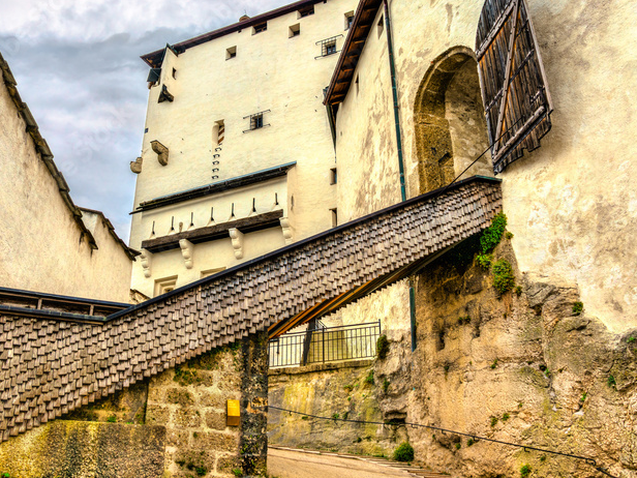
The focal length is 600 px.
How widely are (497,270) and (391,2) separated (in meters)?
7.54

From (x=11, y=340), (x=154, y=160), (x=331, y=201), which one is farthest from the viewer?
(x=154, y=160)

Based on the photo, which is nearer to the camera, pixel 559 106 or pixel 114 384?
pixel 114 384

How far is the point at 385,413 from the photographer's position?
11987mm

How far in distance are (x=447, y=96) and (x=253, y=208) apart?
10.2 m

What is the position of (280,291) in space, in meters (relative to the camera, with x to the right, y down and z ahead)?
(-0.49, 0.67, 7.79)

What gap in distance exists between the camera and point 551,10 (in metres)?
8.94

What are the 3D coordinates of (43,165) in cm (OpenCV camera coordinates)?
(-508, -137, 1084)

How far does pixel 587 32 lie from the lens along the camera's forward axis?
27.3 ft

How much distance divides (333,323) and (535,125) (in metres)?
10.5

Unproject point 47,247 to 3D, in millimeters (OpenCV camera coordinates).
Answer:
(-5135, 159, 11172)

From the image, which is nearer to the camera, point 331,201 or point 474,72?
point 474,72

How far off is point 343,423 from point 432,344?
3.72m

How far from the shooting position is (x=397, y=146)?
1251 cm

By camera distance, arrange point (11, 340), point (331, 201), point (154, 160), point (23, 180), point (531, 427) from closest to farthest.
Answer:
point (11, 340), point (531, 427), point (23, 180), point (331, 201), point (154, 160)

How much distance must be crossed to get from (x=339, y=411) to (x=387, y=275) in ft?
18.1

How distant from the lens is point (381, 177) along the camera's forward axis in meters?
14.0

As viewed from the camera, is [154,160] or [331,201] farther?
[154,160]

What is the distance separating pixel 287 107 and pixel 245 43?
479 cm

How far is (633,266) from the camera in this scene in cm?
723

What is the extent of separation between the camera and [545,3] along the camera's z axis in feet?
29.7

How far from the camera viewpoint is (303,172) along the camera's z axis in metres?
21.3

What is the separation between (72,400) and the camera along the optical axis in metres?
6.52
